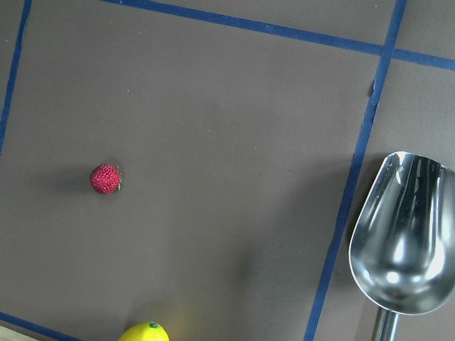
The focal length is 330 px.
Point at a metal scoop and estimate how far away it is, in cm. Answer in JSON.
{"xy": [402, 248], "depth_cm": 29.9}
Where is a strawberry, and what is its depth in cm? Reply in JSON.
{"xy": [104, 177], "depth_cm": 34.5}
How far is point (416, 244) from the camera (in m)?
0.297
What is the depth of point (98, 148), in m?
0.372
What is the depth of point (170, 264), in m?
0.366
